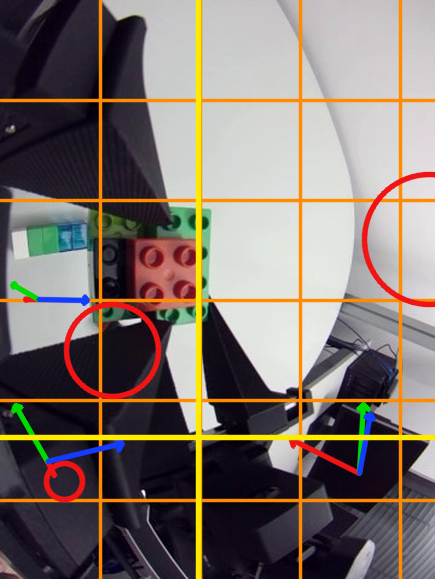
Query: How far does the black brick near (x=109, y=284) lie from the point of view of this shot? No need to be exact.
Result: Around 122 mm.
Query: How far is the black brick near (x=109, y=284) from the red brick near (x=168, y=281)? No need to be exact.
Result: Around 29 mm.
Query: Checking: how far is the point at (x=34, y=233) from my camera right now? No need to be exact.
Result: About 257 mm from the camera.
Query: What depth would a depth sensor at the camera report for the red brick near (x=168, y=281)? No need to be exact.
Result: Approximately 119 mm.
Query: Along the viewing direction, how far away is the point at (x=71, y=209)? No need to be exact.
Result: Its depth is about 303 mm.
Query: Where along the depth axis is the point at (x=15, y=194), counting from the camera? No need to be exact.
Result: Approximately 249 mm.
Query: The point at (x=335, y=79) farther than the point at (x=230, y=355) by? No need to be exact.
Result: The point at (x=335, y=79) is 316 mm farther back.
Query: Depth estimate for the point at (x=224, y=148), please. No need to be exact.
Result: 411 mm, roughly.
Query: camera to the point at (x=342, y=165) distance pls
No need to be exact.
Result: About 645 mm from the camera.
